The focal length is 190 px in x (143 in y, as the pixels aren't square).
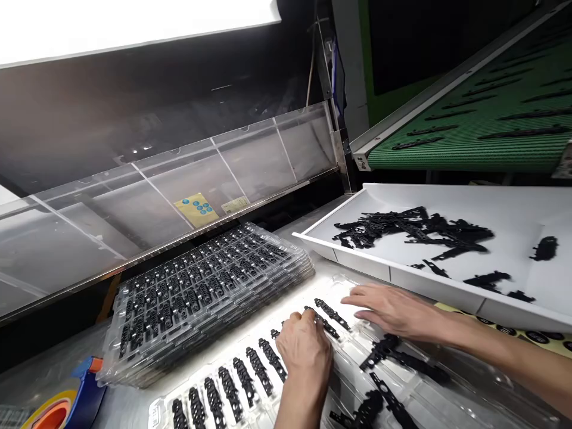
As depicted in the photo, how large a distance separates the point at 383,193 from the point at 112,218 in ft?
2.786

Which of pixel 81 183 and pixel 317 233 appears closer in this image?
pixel 81 183

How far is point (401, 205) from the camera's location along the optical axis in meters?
0.678

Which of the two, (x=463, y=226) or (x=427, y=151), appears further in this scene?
(x=463, y=226)

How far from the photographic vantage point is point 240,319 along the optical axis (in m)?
0.424

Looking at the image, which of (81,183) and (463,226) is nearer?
(81,183)

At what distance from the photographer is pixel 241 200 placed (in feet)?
2.048

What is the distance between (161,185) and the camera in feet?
1.547

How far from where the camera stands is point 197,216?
1.840 ft

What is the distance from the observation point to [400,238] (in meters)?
0.552

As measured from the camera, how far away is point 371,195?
0.718 metres

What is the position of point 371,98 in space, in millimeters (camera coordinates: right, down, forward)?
(325, -596, 794)

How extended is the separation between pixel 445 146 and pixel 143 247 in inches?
32.11

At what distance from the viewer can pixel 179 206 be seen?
518mm

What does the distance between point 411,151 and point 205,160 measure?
0.511 meters

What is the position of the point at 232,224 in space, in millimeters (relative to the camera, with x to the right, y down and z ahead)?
(-279, 66, 938)

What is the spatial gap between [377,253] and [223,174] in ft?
1.709

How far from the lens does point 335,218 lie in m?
0.656

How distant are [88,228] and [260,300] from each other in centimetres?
50.2

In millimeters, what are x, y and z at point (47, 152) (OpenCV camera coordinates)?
(-570, -198, 373)

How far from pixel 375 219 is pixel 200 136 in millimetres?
647
